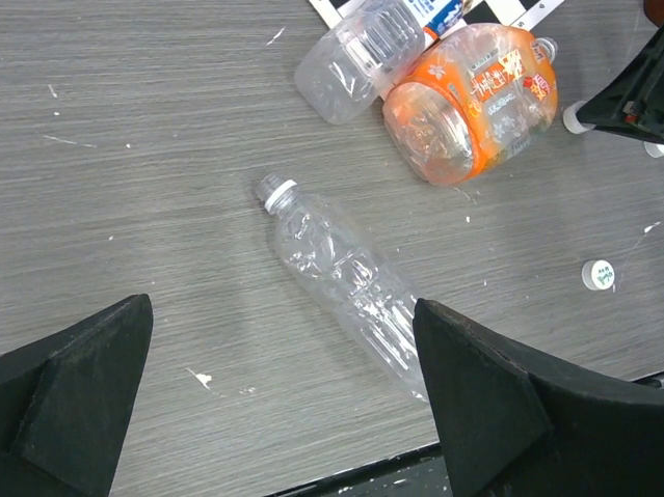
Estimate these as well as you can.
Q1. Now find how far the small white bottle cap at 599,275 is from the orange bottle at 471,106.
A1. 23.3 cm

